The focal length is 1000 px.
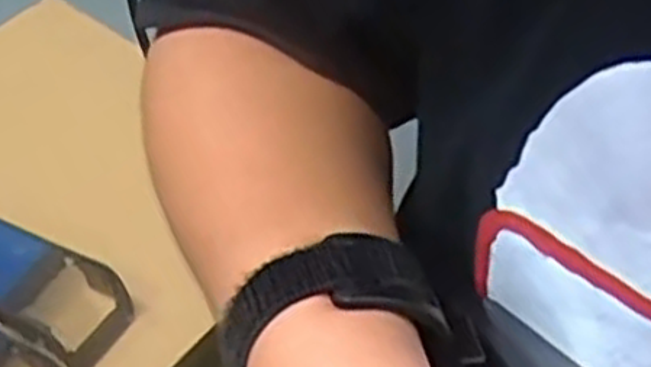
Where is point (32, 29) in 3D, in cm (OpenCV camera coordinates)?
(-31.4, -16.6, 104.8)

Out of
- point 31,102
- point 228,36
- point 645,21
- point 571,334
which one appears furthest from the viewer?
point 31,102

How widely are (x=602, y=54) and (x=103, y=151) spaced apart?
0.913m

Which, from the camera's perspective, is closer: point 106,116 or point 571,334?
point 571,334

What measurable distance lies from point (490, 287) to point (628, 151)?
81mm

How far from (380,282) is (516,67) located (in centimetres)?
6.9

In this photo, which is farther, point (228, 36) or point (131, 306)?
point (131, 306)

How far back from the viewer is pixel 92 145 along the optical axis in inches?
43.16

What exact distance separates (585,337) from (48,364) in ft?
1.764

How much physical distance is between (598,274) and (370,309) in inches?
2.56

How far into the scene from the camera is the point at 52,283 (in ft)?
2.623

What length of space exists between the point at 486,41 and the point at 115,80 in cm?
85.1

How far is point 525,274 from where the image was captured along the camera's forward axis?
0.297 metres

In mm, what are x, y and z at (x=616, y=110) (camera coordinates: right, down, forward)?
(70, -18, 252)

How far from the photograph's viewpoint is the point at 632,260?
0.265 metres

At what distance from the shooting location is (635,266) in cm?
26.6

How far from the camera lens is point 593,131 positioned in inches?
10.15

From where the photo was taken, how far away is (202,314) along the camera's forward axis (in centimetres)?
79.9

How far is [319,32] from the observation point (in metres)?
0.346

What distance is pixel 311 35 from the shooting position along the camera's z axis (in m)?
0.351

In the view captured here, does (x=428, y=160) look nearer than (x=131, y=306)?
Yes

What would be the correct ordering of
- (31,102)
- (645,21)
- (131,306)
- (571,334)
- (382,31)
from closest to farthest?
(645,21) < (571,334) < (382,31) < (131,306) < (31,102)

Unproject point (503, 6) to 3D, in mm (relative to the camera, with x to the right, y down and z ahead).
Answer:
(48, -48, 278)
